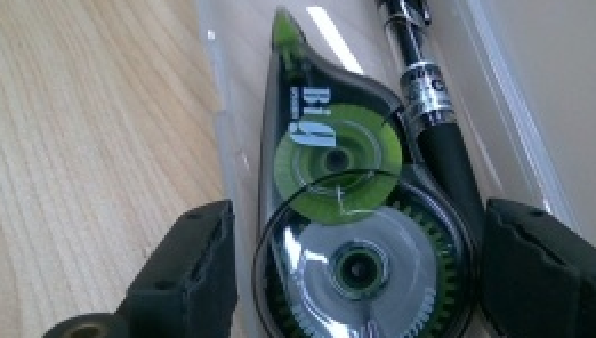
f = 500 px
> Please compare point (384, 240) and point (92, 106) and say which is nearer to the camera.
point (384, 240)
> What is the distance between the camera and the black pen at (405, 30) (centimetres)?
about 14.2 centimetres
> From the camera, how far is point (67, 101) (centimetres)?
about 14.8 centimetres
